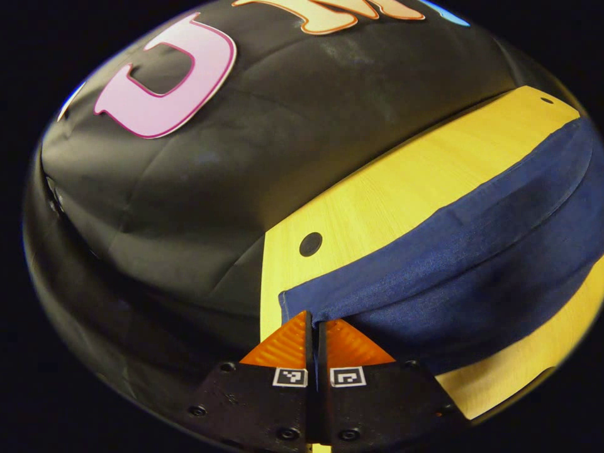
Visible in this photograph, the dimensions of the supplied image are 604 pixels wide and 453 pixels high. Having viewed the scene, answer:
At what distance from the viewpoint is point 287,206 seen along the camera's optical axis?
21.59 inches

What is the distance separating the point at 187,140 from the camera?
34.3cm

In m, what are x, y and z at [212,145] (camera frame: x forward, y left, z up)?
(0.368, 0.192, 0.196)

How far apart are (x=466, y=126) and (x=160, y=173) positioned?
28.22 inches

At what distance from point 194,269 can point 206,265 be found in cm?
5.7

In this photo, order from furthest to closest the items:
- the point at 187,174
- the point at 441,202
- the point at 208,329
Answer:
the point at 208,329
the point at 187,174
the point at 441,202

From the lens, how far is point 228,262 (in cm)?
64.5

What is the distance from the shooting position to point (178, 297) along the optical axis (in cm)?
64.9

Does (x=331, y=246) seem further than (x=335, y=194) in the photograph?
No

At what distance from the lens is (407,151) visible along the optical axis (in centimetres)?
38.3

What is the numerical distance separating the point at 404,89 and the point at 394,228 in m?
0.37

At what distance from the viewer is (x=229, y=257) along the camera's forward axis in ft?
2.09

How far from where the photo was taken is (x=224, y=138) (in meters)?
0.36

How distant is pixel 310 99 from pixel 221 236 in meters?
0.48

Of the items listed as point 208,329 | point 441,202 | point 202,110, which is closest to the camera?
point 441,202

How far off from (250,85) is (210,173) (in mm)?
239

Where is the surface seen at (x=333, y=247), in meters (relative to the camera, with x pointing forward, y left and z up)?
(0.355, -0.057, -0.043)

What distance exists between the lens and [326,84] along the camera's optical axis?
12.02 inches

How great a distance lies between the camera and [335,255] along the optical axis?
1.109 ft

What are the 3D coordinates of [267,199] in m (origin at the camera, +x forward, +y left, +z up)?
(0.514, 0.091, 0.081)

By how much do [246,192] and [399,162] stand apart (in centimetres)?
36.7

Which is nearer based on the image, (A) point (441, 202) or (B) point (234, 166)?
(A) point (441, 202)

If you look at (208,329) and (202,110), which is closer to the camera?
(202,110)
